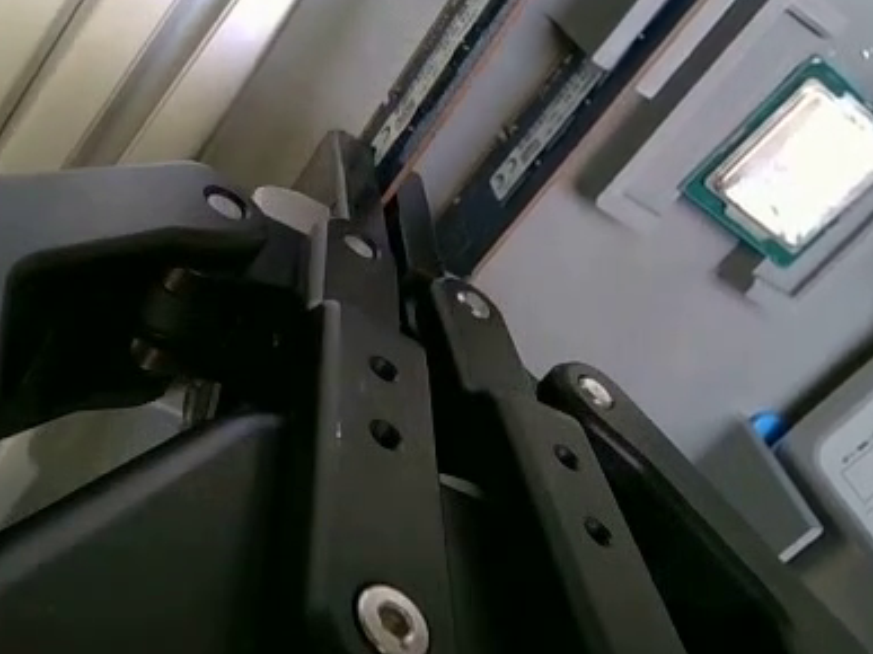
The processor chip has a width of 4 centimeters.
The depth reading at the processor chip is 19 centimeters.
